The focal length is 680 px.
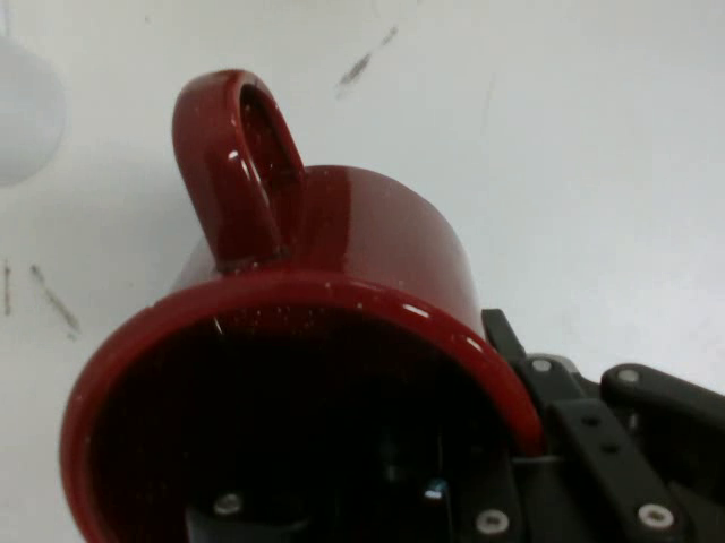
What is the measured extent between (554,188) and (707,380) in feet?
0.403

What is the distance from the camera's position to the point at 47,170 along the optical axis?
0.364m

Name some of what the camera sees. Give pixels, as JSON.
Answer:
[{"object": "red mug", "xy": [306, 341]}]

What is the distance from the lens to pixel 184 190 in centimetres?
36.0

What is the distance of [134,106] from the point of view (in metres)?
0.361

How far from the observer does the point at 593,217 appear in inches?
13.78

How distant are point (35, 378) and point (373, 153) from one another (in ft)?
0.699

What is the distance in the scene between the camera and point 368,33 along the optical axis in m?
0.356

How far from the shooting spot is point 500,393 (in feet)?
0.403

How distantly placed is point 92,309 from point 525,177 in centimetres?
23.5

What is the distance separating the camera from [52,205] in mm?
363

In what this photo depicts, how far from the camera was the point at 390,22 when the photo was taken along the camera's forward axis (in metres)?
0.356

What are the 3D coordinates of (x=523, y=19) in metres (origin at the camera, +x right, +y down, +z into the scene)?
(0.082, -0.128, 0.352)

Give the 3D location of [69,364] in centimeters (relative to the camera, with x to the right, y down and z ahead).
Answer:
(-15.4, 5.0, 36.3)

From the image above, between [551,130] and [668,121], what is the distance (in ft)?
0.191
